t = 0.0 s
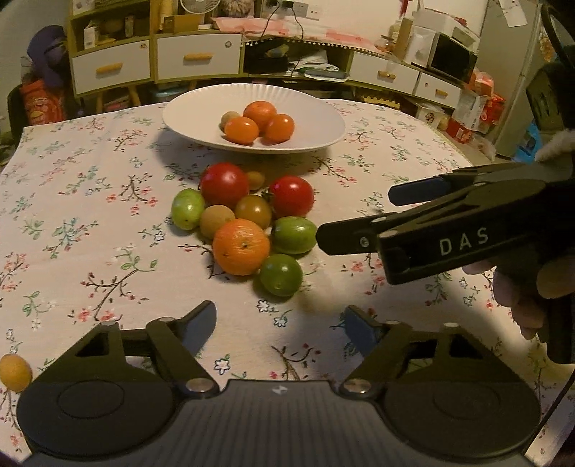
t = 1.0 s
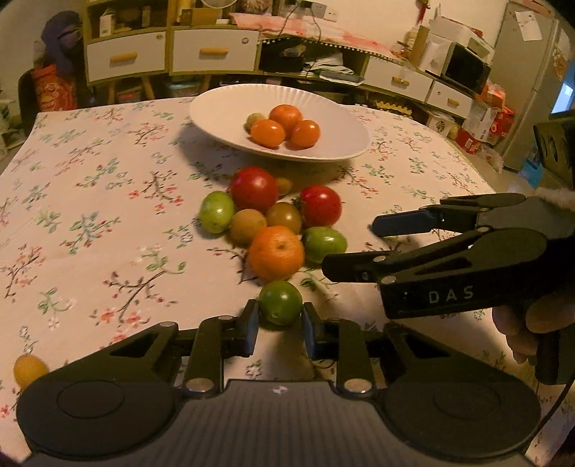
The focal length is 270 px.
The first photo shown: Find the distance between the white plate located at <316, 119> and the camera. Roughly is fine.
31 centimeters

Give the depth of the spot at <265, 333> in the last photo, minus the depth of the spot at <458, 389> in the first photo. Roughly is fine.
11 centimeters

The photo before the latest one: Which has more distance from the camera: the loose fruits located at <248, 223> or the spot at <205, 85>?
The spot at <205, 85>

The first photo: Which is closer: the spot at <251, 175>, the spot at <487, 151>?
The spot at <251, 175>

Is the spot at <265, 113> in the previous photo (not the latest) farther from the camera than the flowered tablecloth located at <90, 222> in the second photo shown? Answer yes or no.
Yes

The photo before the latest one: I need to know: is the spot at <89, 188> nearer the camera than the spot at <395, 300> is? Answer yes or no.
No

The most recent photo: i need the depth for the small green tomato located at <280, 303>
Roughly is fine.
15 centimeters

